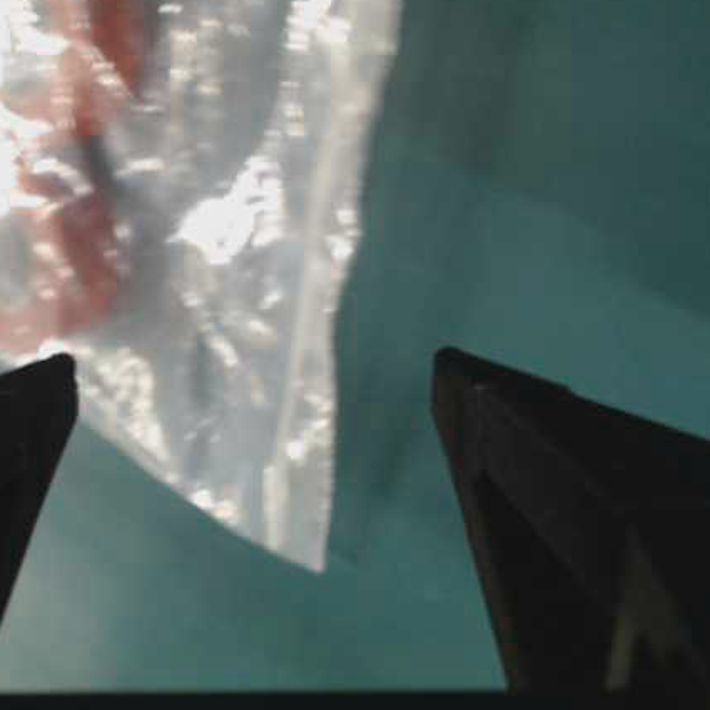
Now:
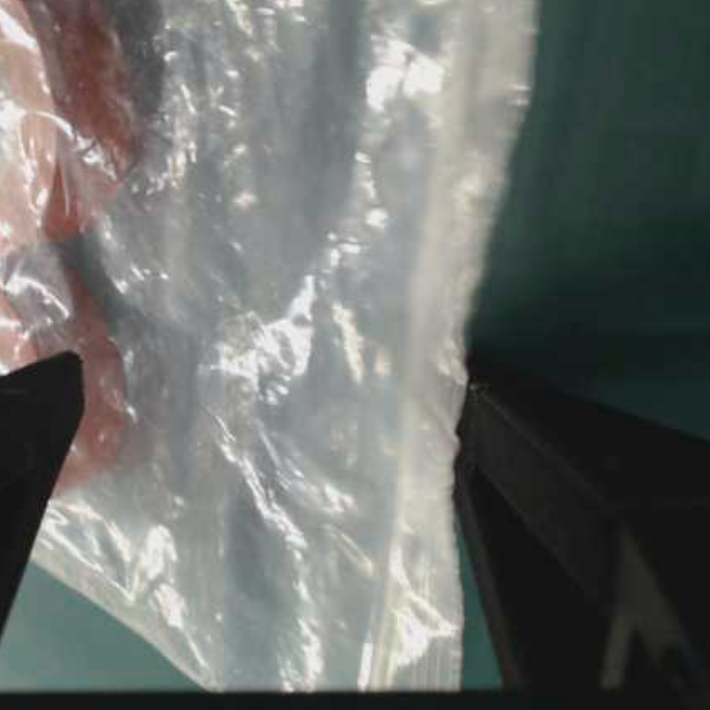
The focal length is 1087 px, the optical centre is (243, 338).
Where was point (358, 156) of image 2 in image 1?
[287, 84]
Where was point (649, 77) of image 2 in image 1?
[464, 41]
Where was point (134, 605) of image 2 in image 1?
[114, 421]
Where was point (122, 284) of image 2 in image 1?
[122, 173]
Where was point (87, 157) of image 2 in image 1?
[105, 79]
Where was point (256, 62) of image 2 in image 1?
[225, 16]
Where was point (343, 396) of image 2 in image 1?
[267, 256]
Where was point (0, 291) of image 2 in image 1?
[33, 177]
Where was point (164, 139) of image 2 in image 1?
[156, 68]
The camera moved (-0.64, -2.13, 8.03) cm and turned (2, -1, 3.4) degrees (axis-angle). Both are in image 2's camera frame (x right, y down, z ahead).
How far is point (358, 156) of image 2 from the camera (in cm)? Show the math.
In image 1: (287, 84)
Lens distortion: small
Without the rotation = (287, 84) rotated by (-2, 1, -3.4) degrees = (292, 121)
Shift in x = 292 - 358 = -66 px
Pixels from centre = 292 - 243 = 49 px
Depth = (focal length * move right - pixels from centre * move ahead) / shift = (1087 * (-0.64) - 49 * 8.03) / (-66) = (-695.68 - 393.47) / (-66) = -1089.15 / (-66) = 16.5 cm
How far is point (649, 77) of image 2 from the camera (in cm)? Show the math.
In image 1: (464, 41)
Lens distortion: small
Without the rotation = (464, 41) rotated by (-2, 1, -3.4) degrees = (465, 67)
Shift in x = 465 - 649 = -184 px
Pixels from centre = 465 - 243 = 222 px
Depth = (focal length * move right - pixels from centre * move ahead) / shift = (1087 * (-0.64) - 222 * 8.03) / (-184) = (-695.68 - 1782.66) / (-184) = -2478.34 / (-184) = 13.5 cm
